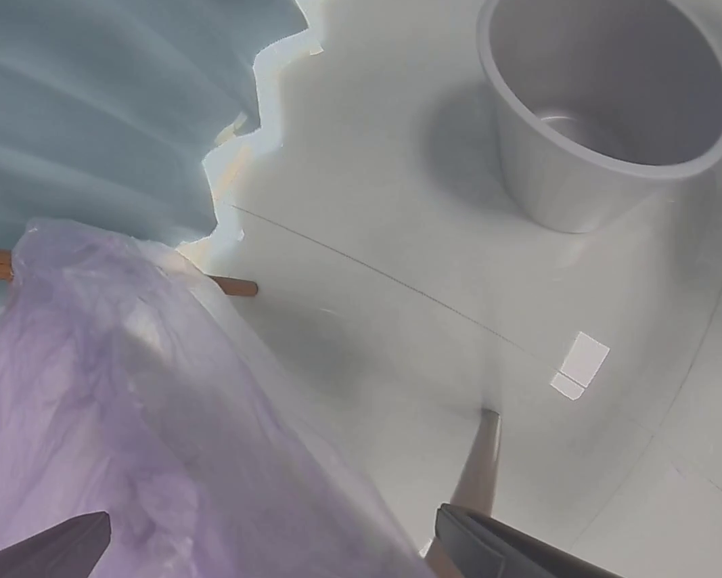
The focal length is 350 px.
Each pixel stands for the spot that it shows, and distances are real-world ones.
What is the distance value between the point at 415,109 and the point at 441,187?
0.138m

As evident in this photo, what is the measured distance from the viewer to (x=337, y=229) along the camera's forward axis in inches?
22.06

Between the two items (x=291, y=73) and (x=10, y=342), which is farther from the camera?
(x=291, y=73)

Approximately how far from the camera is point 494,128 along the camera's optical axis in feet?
1.654

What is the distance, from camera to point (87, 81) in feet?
1.181

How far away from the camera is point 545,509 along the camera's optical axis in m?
0.414

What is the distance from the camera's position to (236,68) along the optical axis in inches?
21.25

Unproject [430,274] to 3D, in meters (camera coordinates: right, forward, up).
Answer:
(0.098, 0.508, 0.021)

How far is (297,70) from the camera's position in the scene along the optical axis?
24.68 inches

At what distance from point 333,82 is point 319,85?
2.9 cm

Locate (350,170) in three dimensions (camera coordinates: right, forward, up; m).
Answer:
(-0.011, 0.565, 0.189)

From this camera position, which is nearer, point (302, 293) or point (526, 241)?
point (526, 241)

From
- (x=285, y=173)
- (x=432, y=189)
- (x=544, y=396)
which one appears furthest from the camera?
(x=285, y=173)

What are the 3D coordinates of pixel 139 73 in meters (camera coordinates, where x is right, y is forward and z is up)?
(-0.280, 0.388, 0.313)

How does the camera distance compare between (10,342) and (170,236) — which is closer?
(10,342)

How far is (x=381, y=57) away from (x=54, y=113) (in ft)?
1.677

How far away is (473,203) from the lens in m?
0.502

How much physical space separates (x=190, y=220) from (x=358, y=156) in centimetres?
29.2

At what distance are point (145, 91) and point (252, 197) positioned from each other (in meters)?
0.259

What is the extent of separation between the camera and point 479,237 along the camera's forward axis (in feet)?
1.620

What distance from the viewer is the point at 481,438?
328 millimetres

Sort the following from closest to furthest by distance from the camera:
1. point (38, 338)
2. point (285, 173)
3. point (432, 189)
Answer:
point (38, 338)
point (432, 189)
point (285, 173)

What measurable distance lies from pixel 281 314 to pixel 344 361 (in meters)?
0.134
